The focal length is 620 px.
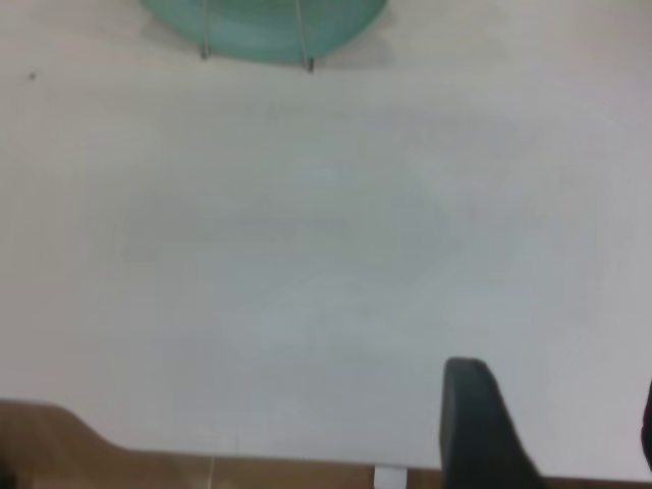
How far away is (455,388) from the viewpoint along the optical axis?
111 mm

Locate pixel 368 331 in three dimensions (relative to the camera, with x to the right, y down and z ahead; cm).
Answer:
(3.2, 5.6, 42.1)

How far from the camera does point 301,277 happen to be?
433mm

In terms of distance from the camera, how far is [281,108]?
484mm

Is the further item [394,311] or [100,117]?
[100,117]

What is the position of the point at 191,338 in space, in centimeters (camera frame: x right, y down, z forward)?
(-8.6, 5.9, 41.4)

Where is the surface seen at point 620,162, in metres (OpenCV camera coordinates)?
(0.230, -0.067, 0.479)

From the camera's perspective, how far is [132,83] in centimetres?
48.6

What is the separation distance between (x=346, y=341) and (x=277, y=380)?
5.3cm

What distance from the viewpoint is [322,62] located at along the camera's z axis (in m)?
0.50

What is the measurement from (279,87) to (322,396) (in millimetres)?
243

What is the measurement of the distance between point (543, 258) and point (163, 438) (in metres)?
0.29

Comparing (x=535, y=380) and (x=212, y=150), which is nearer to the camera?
(x=535, y=380)

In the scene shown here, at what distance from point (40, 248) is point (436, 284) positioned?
277 mm

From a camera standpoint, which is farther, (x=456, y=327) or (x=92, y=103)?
(x=92, y=103)

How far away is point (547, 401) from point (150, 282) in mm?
277

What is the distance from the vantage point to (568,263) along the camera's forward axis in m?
0.45

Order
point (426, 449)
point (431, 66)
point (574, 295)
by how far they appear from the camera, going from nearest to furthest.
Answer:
point (426, 449) < point (574, 295) < point (431, 66)

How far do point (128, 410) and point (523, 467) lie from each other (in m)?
0.35

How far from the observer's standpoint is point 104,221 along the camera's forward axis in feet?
1.45

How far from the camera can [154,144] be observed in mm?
467

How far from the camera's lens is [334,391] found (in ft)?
1.33

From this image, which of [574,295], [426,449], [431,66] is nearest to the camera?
[426,449]
